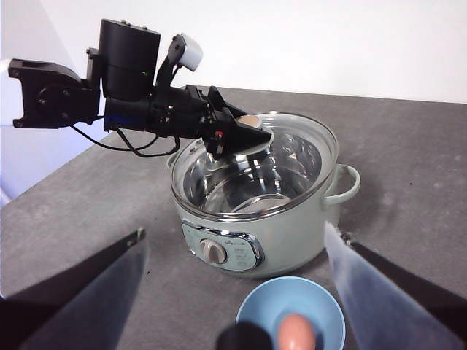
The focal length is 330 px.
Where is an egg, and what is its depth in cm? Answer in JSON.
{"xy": [295, 332], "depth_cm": 36.9}
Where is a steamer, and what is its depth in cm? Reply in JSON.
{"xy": [292, 233], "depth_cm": 41.0}
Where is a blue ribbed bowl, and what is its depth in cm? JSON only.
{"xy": [321, 307], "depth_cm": 39.5}
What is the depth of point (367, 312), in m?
0.101
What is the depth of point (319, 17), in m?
0.760
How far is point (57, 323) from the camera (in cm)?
7.3
